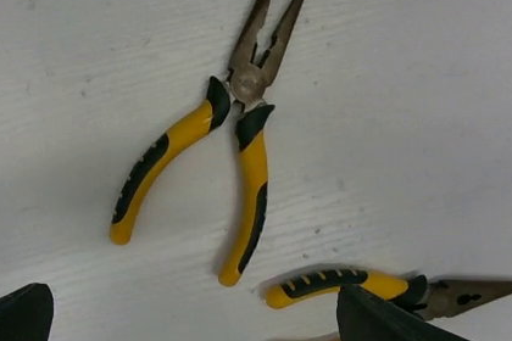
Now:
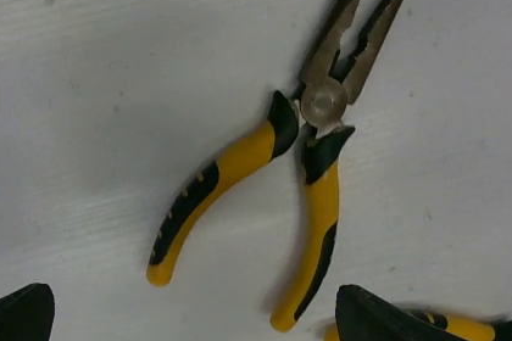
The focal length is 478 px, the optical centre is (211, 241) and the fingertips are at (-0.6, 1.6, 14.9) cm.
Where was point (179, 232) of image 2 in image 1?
[137, 192]
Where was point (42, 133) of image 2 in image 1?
[21, 112]
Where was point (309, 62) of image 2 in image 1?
[234, 53]
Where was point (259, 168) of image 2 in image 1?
[200, 138]
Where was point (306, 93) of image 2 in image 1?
[234, 76]
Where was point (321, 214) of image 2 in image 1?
[253, 176]
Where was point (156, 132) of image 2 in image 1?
[117, 110]
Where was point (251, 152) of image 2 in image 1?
[194, 125]
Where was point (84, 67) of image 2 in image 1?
[57, 58]
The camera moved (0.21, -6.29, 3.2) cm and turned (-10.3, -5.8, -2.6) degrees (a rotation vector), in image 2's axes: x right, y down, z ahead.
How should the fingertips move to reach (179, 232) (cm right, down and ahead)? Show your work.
Match in image 1: (137, 192)
Lens distortion: small
Without the rotation = (137, 192) rotated by (10.3, 5.8, 2.6) degrees = (189, 101)
Parallax in y = 101 − 232 = -131 px
Pixels from centre = 101 − 241 = -140 px
Depth = (focal length × move down − pixels from centre × move ahead) / parallax = (478 × (-6.29) − (-140) × 3.2) / (-131) = (-3006.62 − (-448)) / (-131) = -2558.62 / (-131) = 19.5 cm
Right of the camera = (x − centre x) × depth / focal length = (179 − 211) × 19.5 / 478 = -1.3 cm
Down from the camera = (y − centre y) × depth / focal length = (232 − 241) × 19.5 / 478 = -0.4 cm
From the fingertips = (right, down, depth) − fingertips = (-1.3, -0.4, 19.5) − (-0.6, 1.6, 14.9) = (-0.7, -2.0, 4.6) cm
Between the fingers? no
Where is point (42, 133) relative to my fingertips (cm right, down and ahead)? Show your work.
Match in image 1: (21, 112)
Lens distortion: small
Without the rotation = (21, 112) rotated by (10.3, 5.8, 2.6) degrees = (72, 12)
Parallax in y = 12 − 133 = -121 px
Pixels from centre = 12 − 241 = -229 px
Depth = (focal length × move down − pixels from centre × move ahead) / parallax = (478 × (-6.29) − (-229) × 3.2) / (-121) = (-3006.62 − (-732.8)) / (-121) = -2273.82 / (-121) = 18.8 cm
Right of the camera = (x − centre x) × depth / focal length = (42 − 211) × 18.8 / 478 = -6.6 cm
Down from the camera = (y − centre y) × depth / focal length = (133 − 241) × 18.8 / 478 = -4.2 cm
From the fingertips = (right, down, depth) − fingertips = (-6.6, -4.2, 18.8) − (-0.6, 1.6, 14.9) = (-6.0, -5.8, 3.9) cm
Between the fingers? no
